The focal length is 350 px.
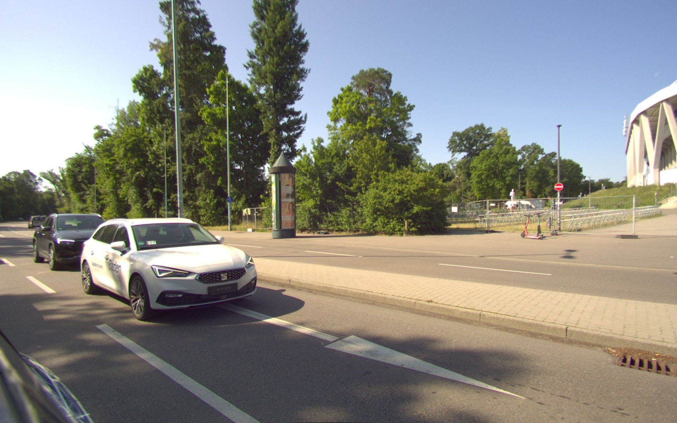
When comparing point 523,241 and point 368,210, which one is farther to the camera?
point 368,210

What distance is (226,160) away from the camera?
3653 cm

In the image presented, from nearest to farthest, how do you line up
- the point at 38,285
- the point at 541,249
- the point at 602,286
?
the point at 602,286
the point at 38,285
the point at 541,249

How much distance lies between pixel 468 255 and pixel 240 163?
31252mm

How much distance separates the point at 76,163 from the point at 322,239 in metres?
82.8

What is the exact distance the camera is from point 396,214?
21872 mm

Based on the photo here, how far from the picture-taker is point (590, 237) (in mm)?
17645

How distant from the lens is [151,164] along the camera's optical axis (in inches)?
1758

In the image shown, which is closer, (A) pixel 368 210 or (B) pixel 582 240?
(B) pixel 582 240

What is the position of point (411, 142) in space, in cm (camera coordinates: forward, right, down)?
(5071, 1129, -952)

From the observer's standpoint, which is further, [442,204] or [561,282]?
[442,204]

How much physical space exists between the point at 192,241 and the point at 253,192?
31.3 meters

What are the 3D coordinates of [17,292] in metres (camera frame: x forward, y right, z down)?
(7.08, -6.36, 1.61)

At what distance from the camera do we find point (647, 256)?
11.6 meters

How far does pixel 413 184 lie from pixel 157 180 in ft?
118

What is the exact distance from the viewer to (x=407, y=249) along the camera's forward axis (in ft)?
50.9

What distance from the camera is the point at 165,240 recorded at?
6773 millimetres

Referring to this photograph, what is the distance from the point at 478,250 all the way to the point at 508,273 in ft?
19.6

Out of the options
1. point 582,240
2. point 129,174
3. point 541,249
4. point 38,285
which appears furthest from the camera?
point 129,174

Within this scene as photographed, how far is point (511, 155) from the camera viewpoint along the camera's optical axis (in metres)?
70.0

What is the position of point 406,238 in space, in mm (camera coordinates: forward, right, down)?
(20350, 4244, 1571)

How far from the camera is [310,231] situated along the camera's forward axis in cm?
2644

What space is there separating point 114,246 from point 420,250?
1190cm
